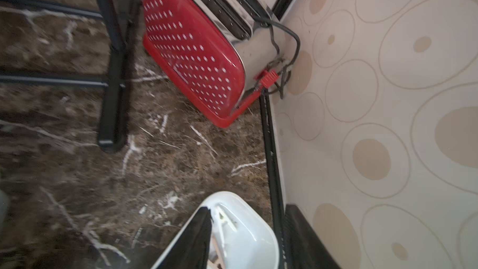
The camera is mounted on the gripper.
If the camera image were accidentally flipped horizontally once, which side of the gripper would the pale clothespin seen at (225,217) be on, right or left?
Right.
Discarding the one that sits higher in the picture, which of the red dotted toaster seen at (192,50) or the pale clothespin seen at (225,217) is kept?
The pale clothespin.
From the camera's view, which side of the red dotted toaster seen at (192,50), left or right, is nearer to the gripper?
Right.
